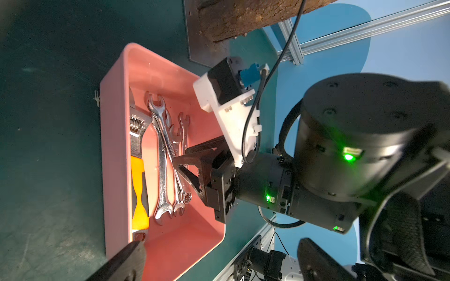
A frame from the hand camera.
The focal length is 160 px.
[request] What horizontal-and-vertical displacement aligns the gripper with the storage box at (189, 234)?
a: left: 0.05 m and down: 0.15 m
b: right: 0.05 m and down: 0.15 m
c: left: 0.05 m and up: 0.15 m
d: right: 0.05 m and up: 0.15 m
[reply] a: left: 0.05 m and down: 0.15 m
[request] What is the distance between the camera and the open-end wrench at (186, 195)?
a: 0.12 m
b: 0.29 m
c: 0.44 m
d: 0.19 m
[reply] b: 0.29 m
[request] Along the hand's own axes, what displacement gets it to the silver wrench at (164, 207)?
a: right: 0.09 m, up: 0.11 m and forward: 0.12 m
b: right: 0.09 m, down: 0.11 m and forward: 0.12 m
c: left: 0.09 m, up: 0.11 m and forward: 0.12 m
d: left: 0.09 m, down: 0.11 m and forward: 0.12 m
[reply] d: left: 0.09 m, down: 0.11 m and forward: 0.12 m
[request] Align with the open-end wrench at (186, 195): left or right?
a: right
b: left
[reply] b: left
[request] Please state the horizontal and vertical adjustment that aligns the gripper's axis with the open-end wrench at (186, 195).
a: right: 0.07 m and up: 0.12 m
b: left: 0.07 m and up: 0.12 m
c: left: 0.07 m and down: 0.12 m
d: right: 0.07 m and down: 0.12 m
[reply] c: left: 0.07 m and down: 0.12 m
